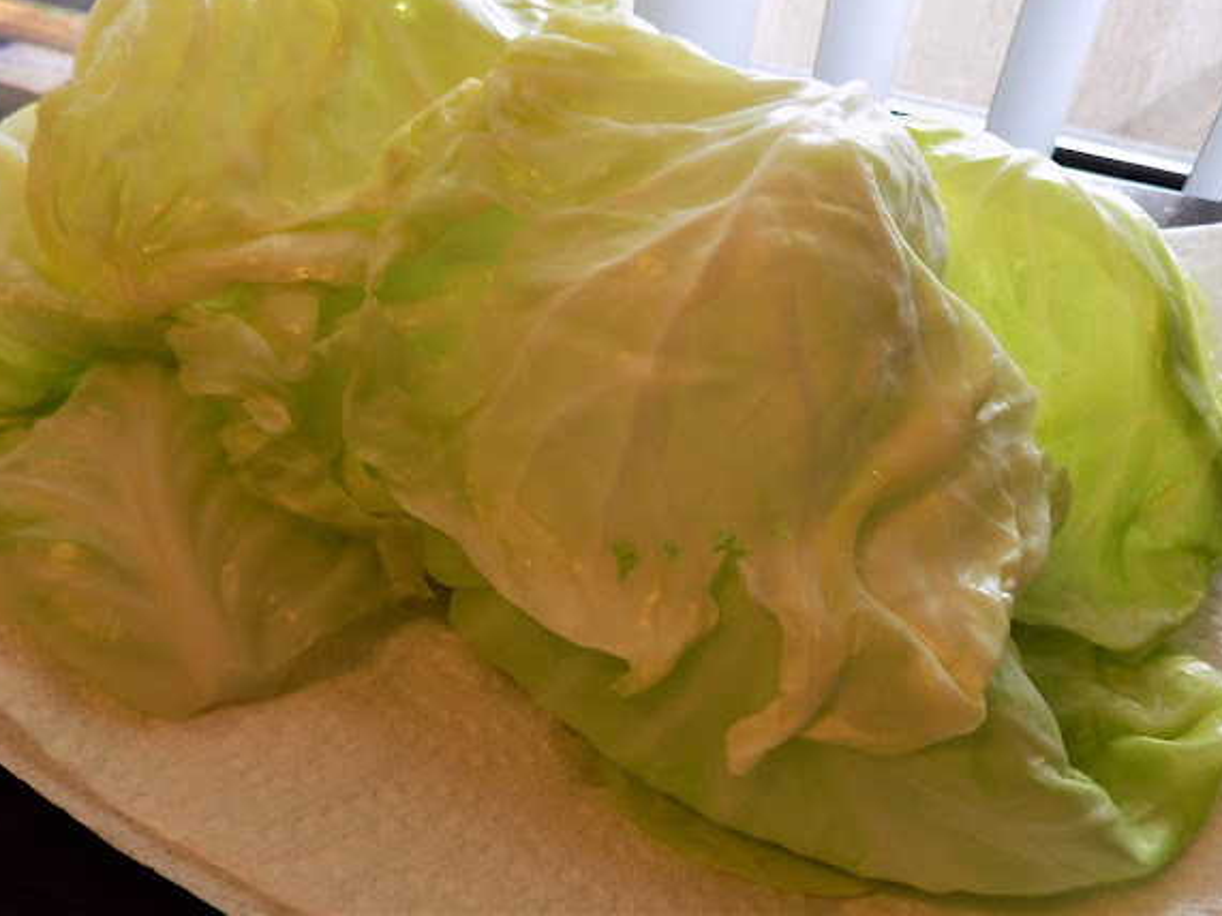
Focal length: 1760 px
Measured from the camera, the blanched cabbage leaf at column 938, row 799 is 36 cm away.
